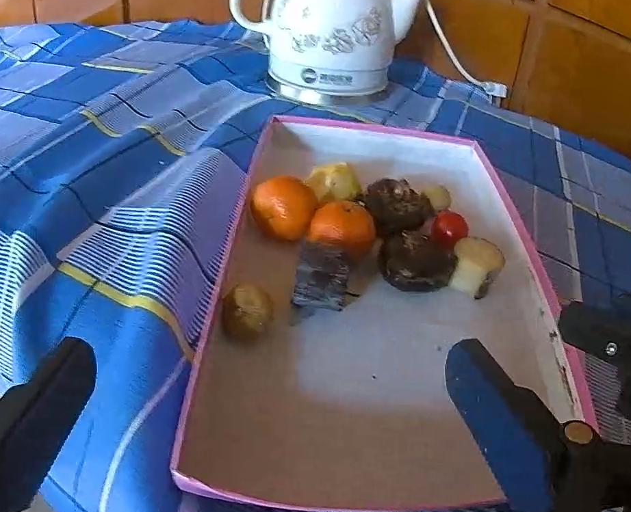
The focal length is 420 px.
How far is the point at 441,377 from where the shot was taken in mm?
210

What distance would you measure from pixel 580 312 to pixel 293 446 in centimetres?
13.8

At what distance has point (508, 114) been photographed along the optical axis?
51.8cm

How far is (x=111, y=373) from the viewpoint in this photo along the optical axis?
0.583ft

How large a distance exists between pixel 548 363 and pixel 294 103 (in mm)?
362

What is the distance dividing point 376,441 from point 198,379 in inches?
3.39

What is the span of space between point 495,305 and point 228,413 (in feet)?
0.565

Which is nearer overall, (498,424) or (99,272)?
(498,424)

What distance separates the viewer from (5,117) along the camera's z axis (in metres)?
0.390

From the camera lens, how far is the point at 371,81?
45.4 centimetres

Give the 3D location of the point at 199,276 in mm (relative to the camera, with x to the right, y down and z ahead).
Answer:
(-65, 12, 231)

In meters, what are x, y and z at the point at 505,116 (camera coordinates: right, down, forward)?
(0.262, -0.181, 0.507)

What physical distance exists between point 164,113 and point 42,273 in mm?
221

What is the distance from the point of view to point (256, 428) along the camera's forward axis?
0.589 feet

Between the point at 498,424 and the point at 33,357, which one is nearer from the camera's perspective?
the point at 498,424

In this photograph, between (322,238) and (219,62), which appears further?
(219,62)

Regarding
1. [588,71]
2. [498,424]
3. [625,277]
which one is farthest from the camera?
[588,71]

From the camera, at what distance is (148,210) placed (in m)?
0.262

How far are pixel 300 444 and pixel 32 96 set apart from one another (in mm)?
539

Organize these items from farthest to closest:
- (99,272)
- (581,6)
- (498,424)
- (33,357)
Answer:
(581,6)
(99,272)
(33,357)
(498,424)

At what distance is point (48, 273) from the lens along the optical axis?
226 millimetres

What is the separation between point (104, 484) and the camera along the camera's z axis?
0.467 ft

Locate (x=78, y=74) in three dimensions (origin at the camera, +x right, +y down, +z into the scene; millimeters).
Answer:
(-337, -257, 491)
